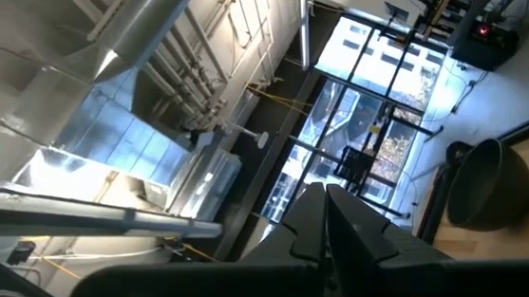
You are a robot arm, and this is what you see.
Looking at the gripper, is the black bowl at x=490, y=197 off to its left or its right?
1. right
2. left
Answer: 1
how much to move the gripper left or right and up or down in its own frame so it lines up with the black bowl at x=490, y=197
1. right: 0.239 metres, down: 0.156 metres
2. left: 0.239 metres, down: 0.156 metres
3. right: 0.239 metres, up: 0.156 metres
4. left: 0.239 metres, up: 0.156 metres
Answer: 1
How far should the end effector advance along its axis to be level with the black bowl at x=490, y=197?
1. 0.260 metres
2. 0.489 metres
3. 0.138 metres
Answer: 1
